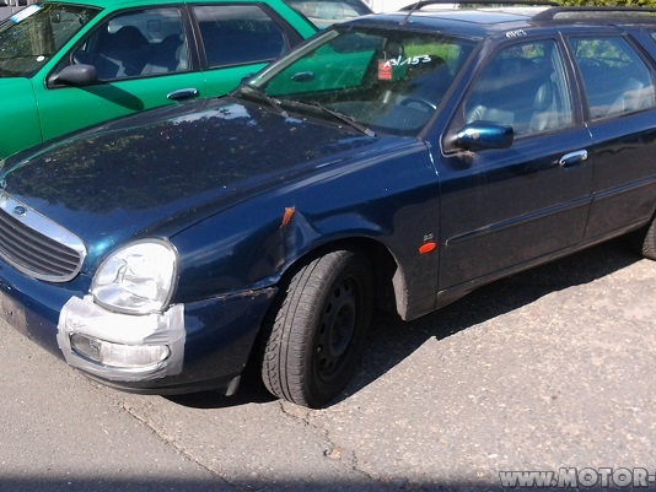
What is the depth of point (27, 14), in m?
6.32
